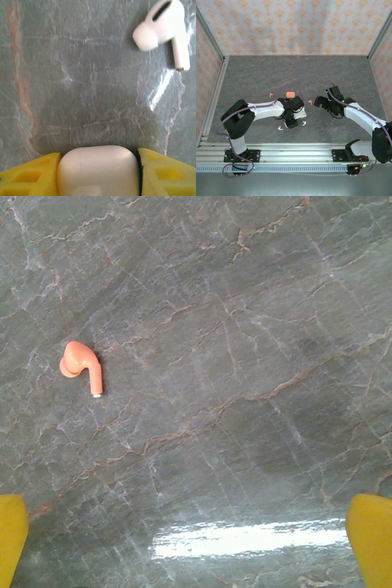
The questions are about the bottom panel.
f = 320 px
[request] How far is the coral-red earbud near x=80, y=368 from the end effector fingertips? A rough figure will do.
[reply] Approx. 11 cm
